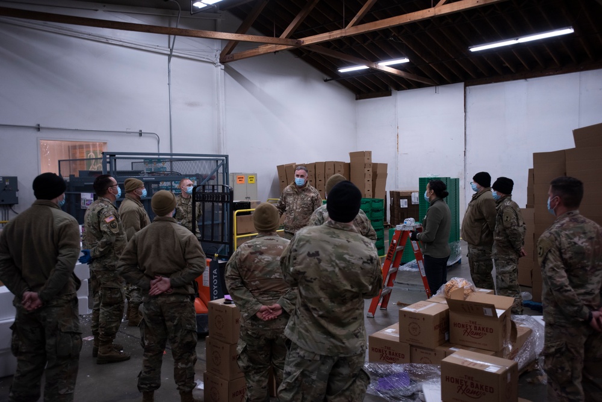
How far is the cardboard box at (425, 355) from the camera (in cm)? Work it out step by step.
Edge pixels: (409, 354), (445, 356)
Physical size ≈ 27.6 cm
Size in the image = √((445 - 409)² + (356 - 354)²) = 36 px
Focal length ≈ 430 px
Depth = focal length × physical size / size in the image = 430 × 27.6 / 36 = 329.7 cm
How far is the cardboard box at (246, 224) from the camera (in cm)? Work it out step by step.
Edge pixels: (246, 215), (246, 233)
Physical size ≈ 25.8 cm
Size in the image = 233 - 215 = 18 px
Depth = focal length × physical size / size in the image = 430 × 25.8 / 18 = 616.3 cm
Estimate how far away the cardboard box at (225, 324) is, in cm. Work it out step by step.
Edge pixels: (223, 298), (223, 342)
Physical size ≈ 32.0 cm
Size in the image = 342 - 298 = 44 px
Depth = focal length × physical size / size in the image = 430 × 32.0 / 44 = 312.7 cm
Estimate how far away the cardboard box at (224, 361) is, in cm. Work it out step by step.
Edge pixels: (207, 336), (242, 376)
Physical size ≈ 39.2 cm
Size in the image = √((242 - 207)² + (376 - 336)²) = 53 px
Depth = focal length × physical size / size in the image = 430 × 39.2 / 53 = 318.0 cm
